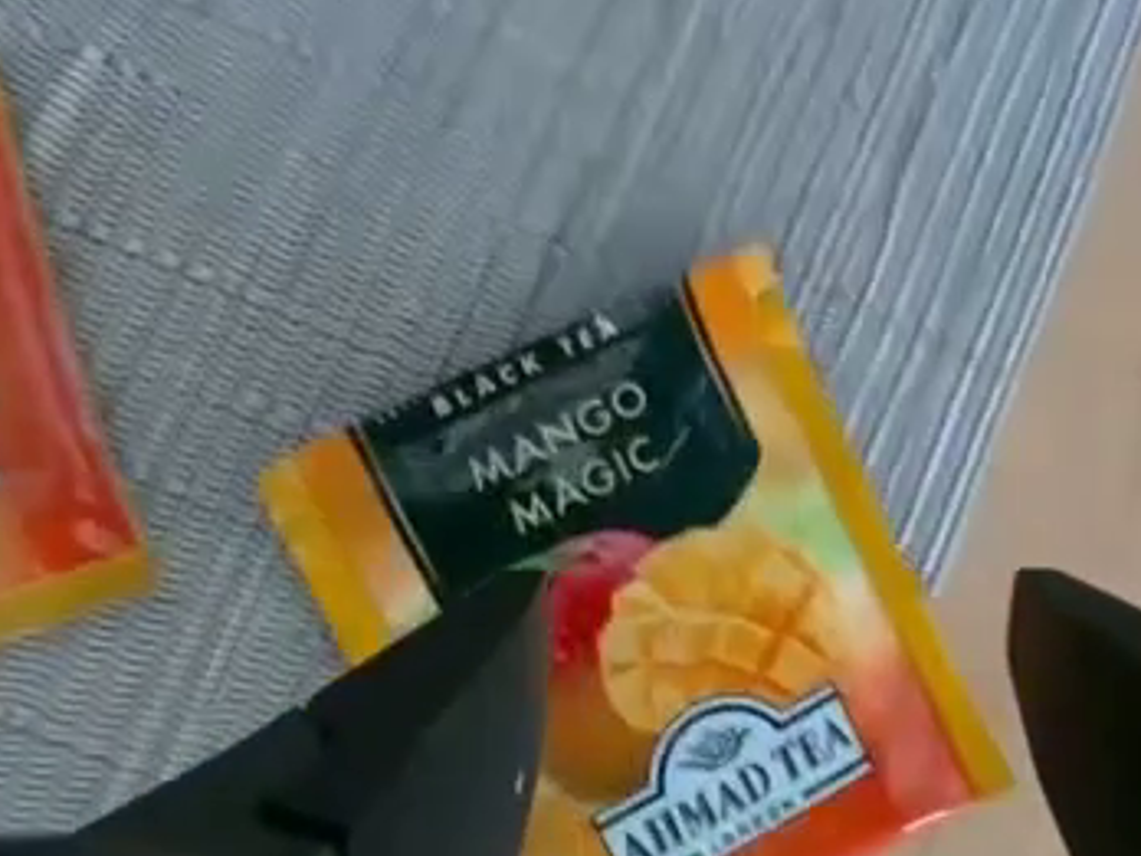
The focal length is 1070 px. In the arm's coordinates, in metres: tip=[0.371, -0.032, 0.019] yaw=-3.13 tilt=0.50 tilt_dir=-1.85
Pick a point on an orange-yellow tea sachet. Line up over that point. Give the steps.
Orange-yellow tea sachet: at (624, 470)
Where the gripper would land: (755, 602)
Error right in the image ≈ -0.017 m
Error up in the image ≈ 0.016 m
Image right, in the arm's axes = (cos(yaw), sin(yaw)) = (cos(-3.13), sin(-3.13)) = (-1.000, -0.012)
Image up, in the arm's axes = (-sin(yaw), cos(yaw)) = (0.012, -1.000)
Move = error right × image right + error up × image up = -0.017 × (-1.000, -0.012) + 0.016 × (0.012, -1.000) = (0.017, -0.016) m
New position = tip + move = (0.371, -0.032) + (0.017, -0.016) = (0.388, -0.048) m
Length of the move = √(0.017² + (-0.016)²) = 0.023 m
Lined up before the move (within 0.02 m)? 0.023 ≥ 0.02, so no
